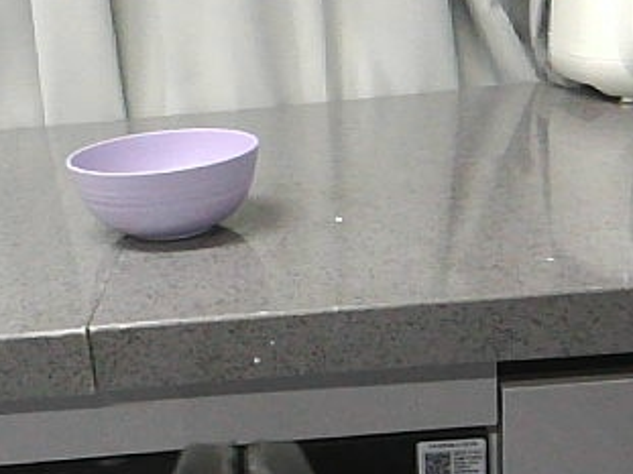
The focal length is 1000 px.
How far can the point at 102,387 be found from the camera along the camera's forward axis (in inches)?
21.86

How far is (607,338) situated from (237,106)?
683 millimetres

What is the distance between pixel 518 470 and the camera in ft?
1.97

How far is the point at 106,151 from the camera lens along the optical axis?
2.422ft

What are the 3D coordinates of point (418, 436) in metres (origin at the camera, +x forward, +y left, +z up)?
(0.597, -0.059, -0.117)

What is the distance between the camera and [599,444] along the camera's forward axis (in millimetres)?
597

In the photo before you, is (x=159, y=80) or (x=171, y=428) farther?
(x=159, y=80)

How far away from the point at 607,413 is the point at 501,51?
652 millimetres

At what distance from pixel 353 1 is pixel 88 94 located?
31.6 centimetres

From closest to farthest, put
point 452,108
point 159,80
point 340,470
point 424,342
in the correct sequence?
point 424,342 < point 340,470 < point 452,108 < point 159,80

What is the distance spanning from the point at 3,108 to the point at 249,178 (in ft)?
1.89

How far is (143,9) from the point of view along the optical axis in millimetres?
1141

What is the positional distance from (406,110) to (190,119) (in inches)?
9.50

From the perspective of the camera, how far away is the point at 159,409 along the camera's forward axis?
0.58 meters

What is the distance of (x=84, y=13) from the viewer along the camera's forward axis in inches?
43.88

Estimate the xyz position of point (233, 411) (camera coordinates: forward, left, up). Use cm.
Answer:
(58.0, 4.8, -10.1)

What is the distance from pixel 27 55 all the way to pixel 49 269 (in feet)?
1.85

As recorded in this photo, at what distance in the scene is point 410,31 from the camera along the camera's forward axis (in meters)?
1.15

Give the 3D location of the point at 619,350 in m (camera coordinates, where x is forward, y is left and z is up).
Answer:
(0.564, -0.163, -0.062)

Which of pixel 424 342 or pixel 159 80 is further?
pixel 159 80

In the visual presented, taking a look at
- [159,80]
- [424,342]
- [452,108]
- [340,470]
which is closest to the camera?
[424,342]

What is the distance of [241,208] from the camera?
752mm

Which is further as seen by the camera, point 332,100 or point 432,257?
point 332,100
